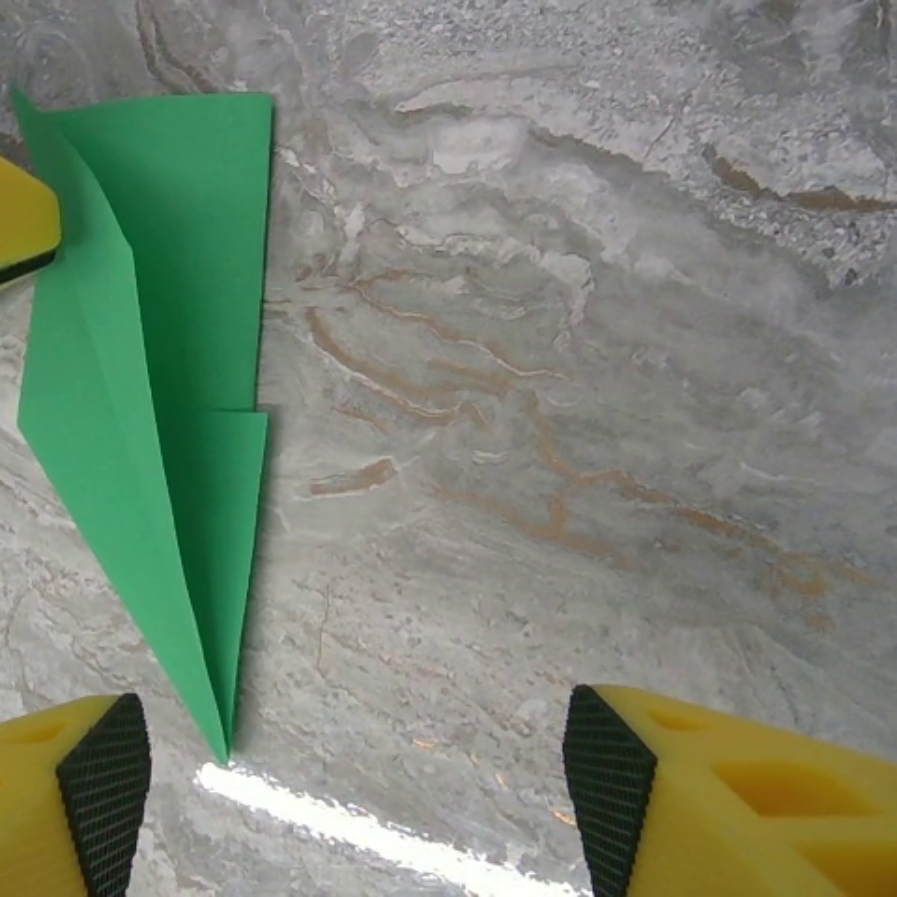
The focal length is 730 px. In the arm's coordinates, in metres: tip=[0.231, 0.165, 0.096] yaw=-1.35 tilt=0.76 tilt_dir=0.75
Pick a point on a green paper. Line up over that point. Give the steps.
Green paper: at (141, 421)
Spot straight below the gripper: (513, 664)
Gap right in the picture ≈ -0.089 m
Gap up in the picture ≈ 0.063 m
Picture right, in the arm's axes = (cos(yaw), sin(yaw)) = (cos(-1.35), sin(-1.35)) = (0.219, -0.976)
Picture up, in the arm's axes = (-sin(yaw), cos(yaw)) = (0.976, 0.219)
Move = gap right × picture right + gap up × picture up = -0.089 × (0.219, -0.976) + 0.063 × (0.976, 0.219) = (0.042, 0.101) m
Goal = tip + move = (0.231, 0.165) + (0.042, 0.101) = (0.273, 0.266) m
Length of the move = √(0.042² + 0.101²) = 0.109 m
Lined up before moving (within 0.02 m)? 0.109 ≥ 0.02, so no
